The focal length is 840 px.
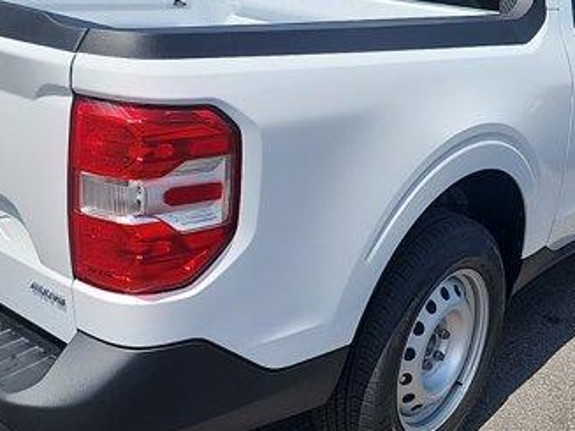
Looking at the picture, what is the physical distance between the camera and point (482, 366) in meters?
3.06

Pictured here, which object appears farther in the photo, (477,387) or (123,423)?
(477,387)

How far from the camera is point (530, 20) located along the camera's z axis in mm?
2913

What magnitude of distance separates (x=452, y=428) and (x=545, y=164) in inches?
39.4

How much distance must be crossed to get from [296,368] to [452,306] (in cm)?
81

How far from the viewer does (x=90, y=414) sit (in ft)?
6.33

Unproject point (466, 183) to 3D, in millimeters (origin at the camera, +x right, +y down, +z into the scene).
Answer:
(612, -108, 2829)

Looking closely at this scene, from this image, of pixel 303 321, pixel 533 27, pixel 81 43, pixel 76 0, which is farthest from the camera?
pixel 76 0

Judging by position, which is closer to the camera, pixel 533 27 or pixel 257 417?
pixel 257 417

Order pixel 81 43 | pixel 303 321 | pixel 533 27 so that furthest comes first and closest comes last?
pixel 533 27 → pixel 303 321 → pixel 81 43

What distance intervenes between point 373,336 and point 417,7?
1434 mm

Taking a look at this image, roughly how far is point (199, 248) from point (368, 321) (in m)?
0.74

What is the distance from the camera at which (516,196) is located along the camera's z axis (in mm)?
2973

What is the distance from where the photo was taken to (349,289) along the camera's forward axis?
90.6 inches

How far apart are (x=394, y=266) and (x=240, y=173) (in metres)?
0.79

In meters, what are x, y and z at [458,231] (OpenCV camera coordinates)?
(0.55, 0.05, 2.69)

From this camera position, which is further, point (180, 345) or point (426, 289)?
point (426, 289)

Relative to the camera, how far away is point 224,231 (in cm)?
196

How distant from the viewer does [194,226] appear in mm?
1911

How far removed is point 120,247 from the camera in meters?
1.89

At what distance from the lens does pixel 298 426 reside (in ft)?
10.1

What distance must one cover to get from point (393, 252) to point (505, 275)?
91cm

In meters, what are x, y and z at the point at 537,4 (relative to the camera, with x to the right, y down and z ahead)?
(0.91, -0.77, 2.98)
